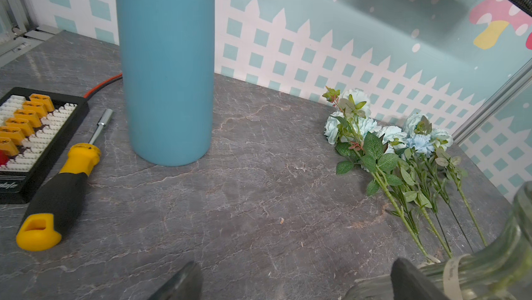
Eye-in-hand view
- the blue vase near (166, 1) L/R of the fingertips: left
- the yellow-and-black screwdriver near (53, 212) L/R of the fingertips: left
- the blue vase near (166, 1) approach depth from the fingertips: 0.136 m
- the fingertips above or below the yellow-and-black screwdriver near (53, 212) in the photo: below
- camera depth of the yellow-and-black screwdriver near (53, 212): 0.181 m
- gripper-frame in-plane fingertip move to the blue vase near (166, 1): left by 0.102 m, up by 0.113 m
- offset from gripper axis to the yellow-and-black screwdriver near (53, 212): left by 0.209 m, down by 0.036 m
